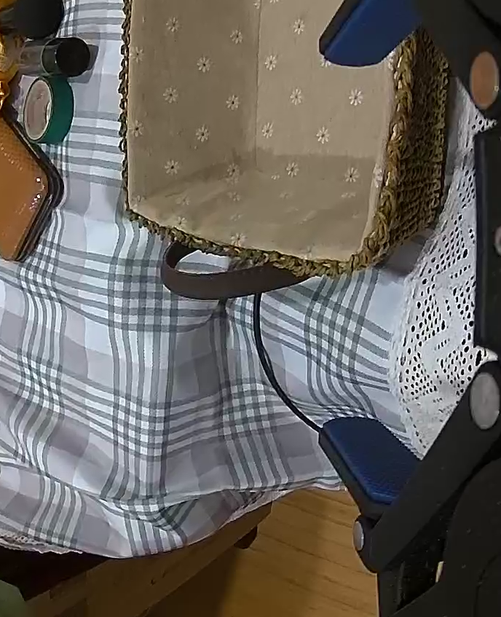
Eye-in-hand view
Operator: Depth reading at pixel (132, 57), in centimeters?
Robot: 29.7 cm.
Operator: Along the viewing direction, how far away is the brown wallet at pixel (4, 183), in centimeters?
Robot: 36.2 cm.
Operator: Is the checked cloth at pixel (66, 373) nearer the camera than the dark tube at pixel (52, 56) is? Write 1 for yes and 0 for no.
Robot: 0
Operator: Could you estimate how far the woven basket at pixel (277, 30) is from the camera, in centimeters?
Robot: 32.3 cm.
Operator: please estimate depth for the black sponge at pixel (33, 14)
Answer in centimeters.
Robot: 31.9 cm.
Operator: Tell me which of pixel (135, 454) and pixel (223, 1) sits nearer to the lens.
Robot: Pixel (223, 1).
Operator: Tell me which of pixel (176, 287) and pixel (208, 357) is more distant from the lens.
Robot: Pixel (208, 357).
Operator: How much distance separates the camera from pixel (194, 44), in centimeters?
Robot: 31.4 cm.
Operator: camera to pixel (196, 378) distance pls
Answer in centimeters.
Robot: 37.2 cm.
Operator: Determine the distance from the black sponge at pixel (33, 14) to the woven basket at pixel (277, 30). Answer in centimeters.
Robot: 17.3 cm.
